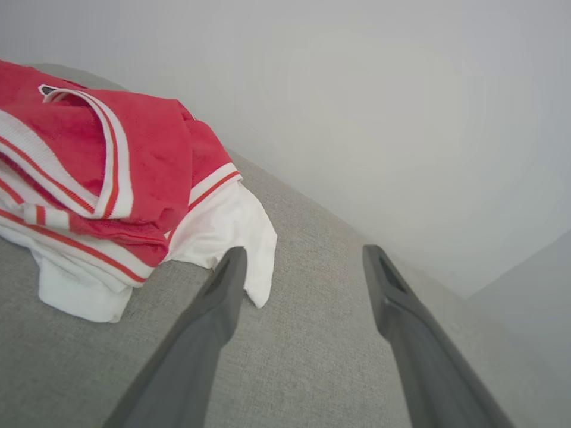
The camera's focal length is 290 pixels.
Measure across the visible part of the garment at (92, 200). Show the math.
Physical size ≈ 14.8 cm
Opposite edges: (66, 312), (118, 92)
Apparent size = √((118 - 66)² + (312 - 92)²) = 226 px
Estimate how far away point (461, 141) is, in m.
0.563
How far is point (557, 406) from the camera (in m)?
0.395
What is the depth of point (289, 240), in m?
0.320
